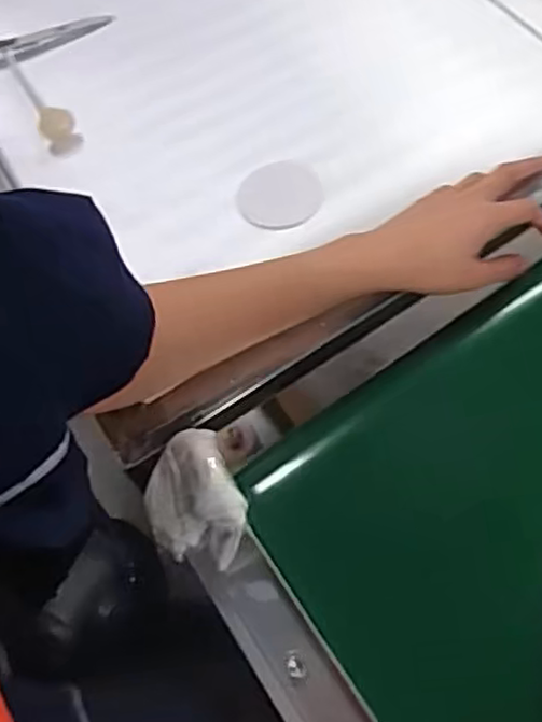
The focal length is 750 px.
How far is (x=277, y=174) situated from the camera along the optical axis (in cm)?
64.6

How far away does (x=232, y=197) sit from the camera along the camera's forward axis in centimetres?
64.5

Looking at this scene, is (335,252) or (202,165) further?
(202,165)

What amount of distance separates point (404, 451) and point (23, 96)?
49.9 centimetres

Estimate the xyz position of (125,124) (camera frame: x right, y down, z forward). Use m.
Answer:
(-0.137, -0.224, 0.705)

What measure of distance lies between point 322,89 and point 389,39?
97mm

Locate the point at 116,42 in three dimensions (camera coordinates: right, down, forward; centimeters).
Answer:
(-15.8, -32.7, 75.7)

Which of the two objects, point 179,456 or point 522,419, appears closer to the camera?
point 179,456

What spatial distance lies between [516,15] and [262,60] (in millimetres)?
268

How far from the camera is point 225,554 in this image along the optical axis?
1.490ft

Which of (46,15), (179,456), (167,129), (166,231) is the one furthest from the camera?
(46,15)

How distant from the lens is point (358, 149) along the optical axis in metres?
0.651

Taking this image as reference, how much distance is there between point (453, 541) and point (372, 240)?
13.02 inches

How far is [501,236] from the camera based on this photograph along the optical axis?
0.552m

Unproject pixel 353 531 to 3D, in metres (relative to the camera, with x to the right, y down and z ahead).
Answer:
(0.079, 0.158, 0.726)

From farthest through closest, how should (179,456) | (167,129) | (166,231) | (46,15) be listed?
(46,15), (167,129), (166,231), (179,456)

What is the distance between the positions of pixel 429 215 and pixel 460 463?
0.280 m

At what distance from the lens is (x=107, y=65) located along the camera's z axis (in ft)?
2.456

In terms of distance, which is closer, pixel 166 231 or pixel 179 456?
pixel 179 456

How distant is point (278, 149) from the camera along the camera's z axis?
0.670 m

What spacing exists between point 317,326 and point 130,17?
1.468ft

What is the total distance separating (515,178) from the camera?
1.815 feet

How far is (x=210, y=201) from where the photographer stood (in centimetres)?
64.5
